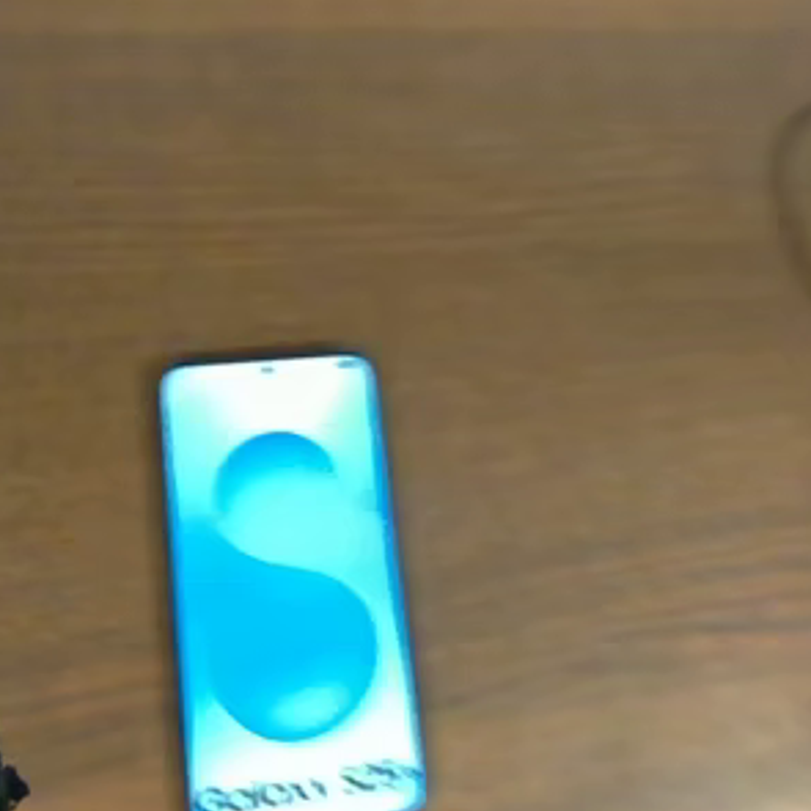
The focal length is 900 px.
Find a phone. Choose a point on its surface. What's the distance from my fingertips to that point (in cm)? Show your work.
Where the fingertips would meet: pixel (418, 752), depth ≈ 9.5 cm
Phone: pixel (295, 658), depth ≈ 29.5 cm
Forward = object depth − fingertip depth = 29.5 − 9.5 = 20.0 cm
Right of the fingertips ≈ -4.3 cm
Down from the fingertips ≈ 4.0 cm
Total distance = √(forward² + right² + down²) = √(20.0² + (-4.3)² + 4.0²) = 20.8 cm
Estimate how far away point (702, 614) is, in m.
0.334
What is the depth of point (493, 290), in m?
0.354
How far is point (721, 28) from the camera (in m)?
0.412
